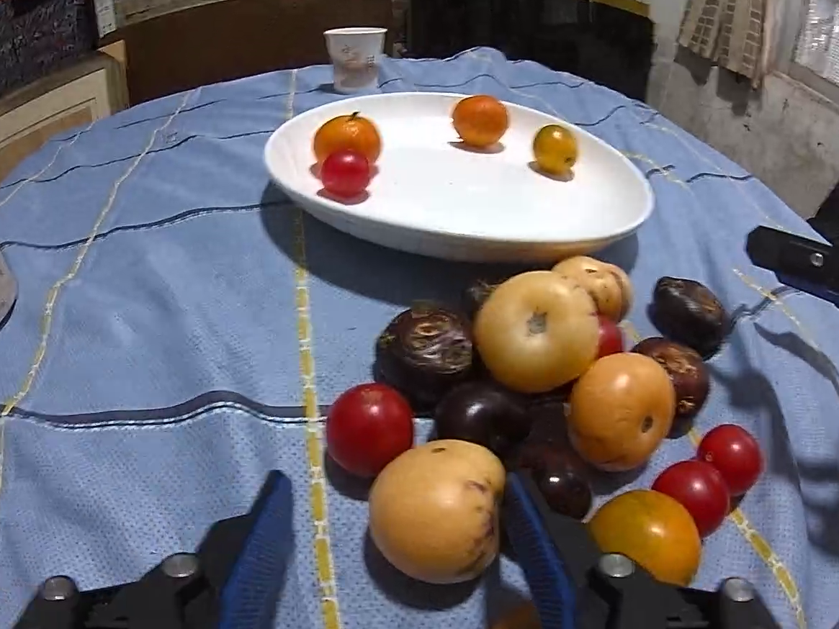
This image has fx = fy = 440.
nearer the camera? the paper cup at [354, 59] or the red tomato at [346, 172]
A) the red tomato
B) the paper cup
A
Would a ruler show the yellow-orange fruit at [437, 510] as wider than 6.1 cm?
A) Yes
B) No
B
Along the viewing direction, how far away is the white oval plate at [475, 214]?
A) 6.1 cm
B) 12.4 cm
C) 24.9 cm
C
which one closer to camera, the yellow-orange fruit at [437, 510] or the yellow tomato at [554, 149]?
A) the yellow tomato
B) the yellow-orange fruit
B
